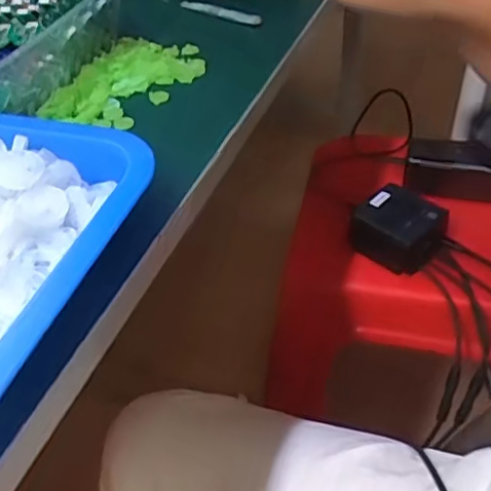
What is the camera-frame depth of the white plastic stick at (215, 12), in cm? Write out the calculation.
Edge pixels: (180, 3), (261, 22)
Physical size across the line of sight: about 7.4 cm
Size in the image = sqrt((261 - 180)^2 + (22 - 3)^2) = 83 px
Focal length: about 620 px
Distance = focal length * physical size / size in the image = 620 * 7.4 / 83 = 55.3 cm
